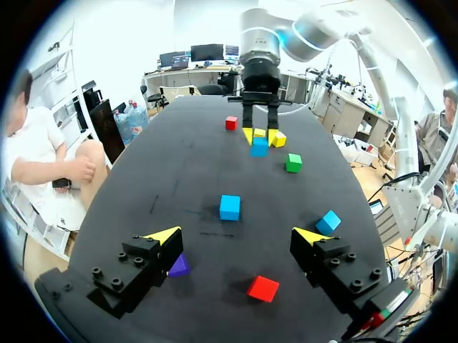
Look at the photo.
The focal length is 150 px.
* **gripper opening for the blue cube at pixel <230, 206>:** 30mm
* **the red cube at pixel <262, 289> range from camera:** 145mm
